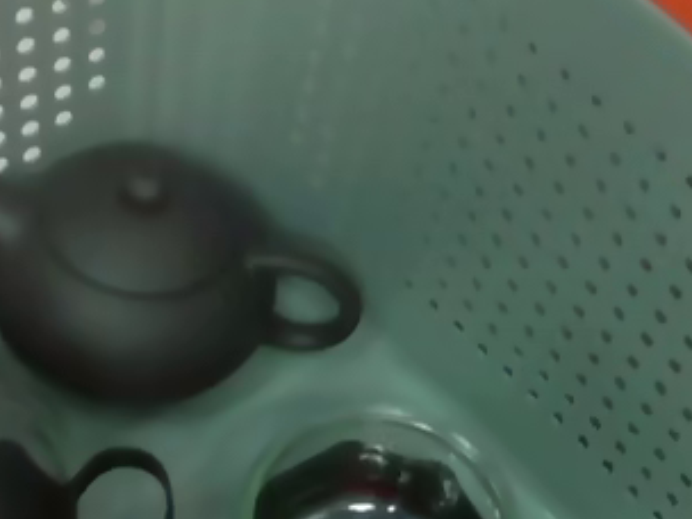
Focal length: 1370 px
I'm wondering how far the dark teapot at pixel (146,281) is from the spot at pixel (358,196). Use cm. approximately 6.6 cm
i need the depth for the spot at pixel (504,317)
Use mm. approximately 379 mm
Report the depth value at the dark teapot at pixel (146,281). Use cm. approximately 37.9 cm
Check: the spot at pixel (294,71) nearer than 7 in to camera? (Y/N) N
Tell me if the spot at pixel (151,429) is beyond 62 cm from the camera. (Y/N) N
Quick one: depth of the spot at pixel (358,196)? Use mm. approximately 402 mm
